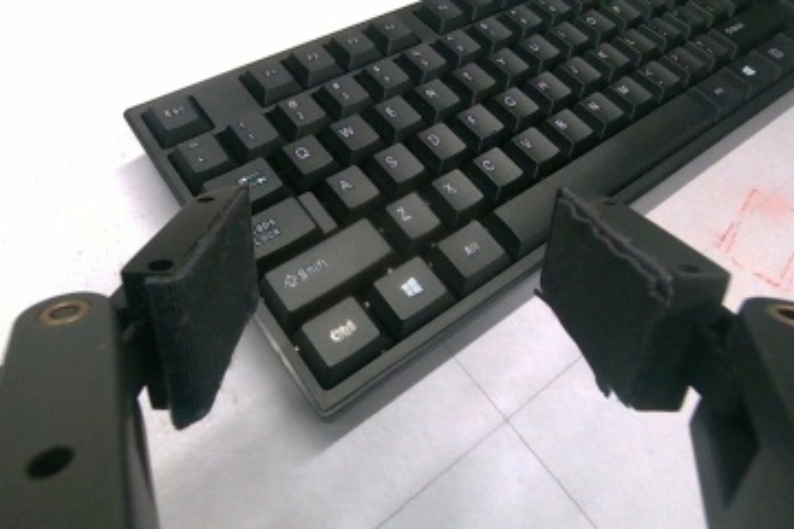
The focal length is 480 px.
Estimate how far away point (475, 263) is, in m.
0.14
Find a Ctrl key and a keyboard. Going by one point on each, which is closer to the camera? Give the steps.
Ctrl key: pixel (340, 338), depth ≈ 12.7 cm
Keyboard: pixel (402, 135), depth ≈ 16.8 cm
Compare the depths: 12.7 < 16.8
Answer: Ctrl key
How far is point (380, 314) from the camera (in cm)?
13.6
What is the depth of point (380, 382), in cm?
12.8
